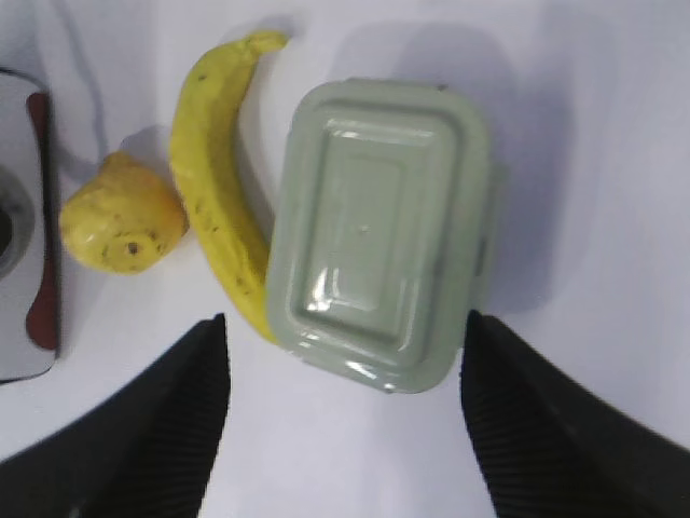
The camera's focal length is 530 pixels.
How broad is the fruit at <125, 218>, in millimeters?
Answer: Looks like 62 millimeters.
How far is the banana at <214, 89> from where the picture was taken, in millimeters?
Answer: Looks like 319 millimeters.
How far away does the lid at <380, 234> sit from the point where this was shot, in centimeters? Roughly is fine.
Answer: About 24 centimeters from the camera.
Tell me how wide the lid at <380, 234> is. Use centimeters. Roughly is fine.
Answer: It measures about 10 centimeters.
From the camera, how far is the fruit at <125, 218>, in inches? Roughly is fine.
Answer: About 13 inches.
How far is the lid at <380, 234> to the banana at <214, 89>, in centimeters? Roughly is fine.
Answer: They're about 15 centimeters apart.
